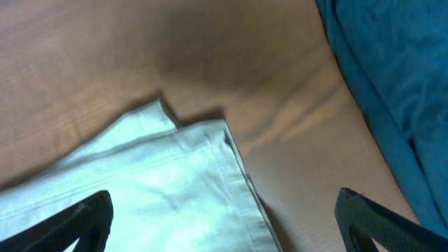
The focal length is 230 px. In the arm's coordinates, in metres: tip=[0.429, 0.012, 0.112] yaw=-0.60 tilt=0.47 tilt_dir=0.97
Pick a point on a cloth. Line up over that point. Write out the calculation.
Cloth: at (388, 34)
Spot straight below the gripper: (222, 167)
Gap right in the picture ≈ 0.148 m
Gap up in the picture ≈ 0.122 m
Picture right, in the arm's axes = (cos(yaw), sin(yaw)) = (cos(-0.60), sin(-0.60)) = (0.825, -0.565)
Picture up, in the arm's axes = (-sin(yaw), cos(yaw)) = (0.565, 0.825)
Move = gap right * picture right + gap up * picture up = 0.148 * (0.825, -0.565) + 0.122 * (0.565, 0.825) = (0.191, 0.017) m
Goal = tip + move = (0.429, 0.012) + (0.191, 0.017) = (0.620, 0.029) m
Distance to move = sqrt(0.191^2 + 0.017^2) = 0.192 m
Lined up already (within 0.02 m)? 0.192 >= 0.02, so no
